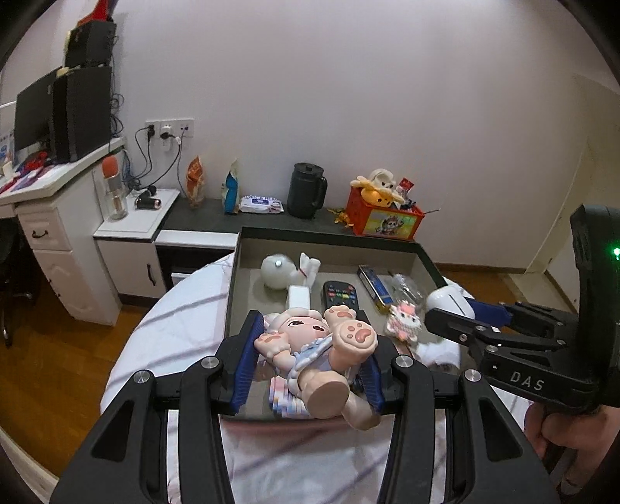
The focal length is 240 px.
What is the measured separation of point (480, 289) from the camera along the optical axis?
5.290ft

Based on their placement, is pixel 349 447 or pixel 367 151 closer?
pixel 349 447

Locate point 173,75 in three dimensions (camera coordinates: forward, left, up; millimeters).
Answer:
(685, 557, 760)

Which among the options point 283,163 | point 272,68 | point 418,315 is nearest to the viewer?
point 418,315

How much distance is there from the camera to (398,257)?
36.2 cm

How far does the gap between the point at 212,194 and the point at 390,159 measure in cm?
89.6

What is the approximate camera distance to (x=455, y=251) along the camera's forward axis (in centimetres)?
158.5

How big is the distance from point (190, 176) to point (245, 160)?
0.860ft

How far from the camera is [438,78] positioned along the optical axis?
800mm

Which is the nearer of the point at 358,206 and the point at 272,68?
the point at 272,68

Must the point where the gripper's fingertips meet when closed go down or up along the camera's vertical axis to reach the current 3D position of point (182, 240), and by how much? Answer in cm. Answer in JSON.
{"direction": "up", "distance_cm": 8.9}

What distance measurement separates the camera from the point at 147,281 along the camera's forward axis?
34.40 inches

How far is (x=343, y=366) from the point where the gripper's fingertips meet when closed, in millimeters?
50

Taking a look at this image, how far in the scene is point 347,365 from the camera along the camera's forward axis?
83 millimetres

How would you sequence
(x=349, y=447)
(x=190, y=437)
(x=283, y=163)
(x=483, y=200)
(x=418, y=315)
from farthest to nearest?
1. (x=483, y=200)
2. (x=283, y=163)
3. (x=418, y=315)
4. (x=349, y=447)
5. (x=190, y=437)

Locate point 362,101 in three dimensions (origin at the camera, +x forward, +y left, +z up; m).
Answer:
(0.887, -0.261, 0.685)

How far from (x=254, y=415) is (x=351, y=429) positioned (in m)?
0.093

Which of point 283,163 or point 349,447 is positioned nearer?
point 349,447

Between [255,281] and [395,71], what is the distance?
110.3 cm

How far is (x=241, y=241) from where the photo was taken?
30.1cm

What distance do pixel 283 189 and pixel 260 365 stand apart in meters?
1.082

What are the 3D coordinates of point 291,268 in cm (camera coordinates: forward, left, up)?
(27.7, 1.5, -1.6)

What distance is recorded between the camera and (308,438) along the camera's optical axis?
0.169 metres

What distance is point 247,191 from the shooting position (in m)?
1.098

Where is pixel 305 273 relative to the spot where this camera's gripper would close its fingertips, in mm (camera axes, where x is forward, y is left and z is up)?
(141, -2, 14)

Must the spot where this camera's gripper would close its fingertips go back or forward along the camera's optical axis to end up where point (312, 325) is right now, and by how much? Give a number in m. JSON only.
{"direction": "back", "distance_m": 0.029}

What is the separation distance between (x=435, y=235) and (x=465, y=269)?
66.0cm
